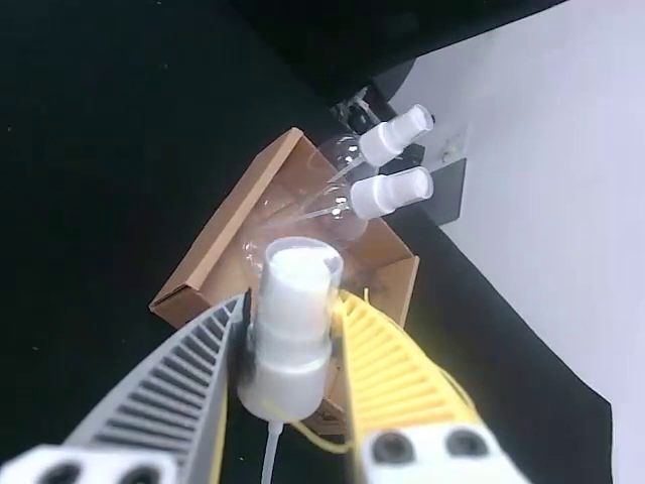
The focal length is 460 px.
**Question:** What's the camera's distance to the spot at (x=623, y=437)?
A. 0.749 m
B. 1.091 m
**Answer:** A

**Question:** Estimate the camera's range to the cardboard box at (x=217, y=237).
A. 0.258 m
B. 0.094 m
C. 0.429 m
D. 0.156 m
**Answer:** A

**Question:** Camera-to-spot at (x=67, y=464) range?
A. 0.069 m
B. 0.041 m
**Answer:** A

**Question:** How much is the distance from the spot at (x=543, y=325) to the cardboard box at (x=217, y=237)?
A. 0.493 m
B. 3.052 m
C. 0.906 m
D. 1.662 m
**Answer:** C

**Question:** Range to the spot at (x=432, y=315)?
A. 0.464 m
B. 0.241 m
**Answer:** A

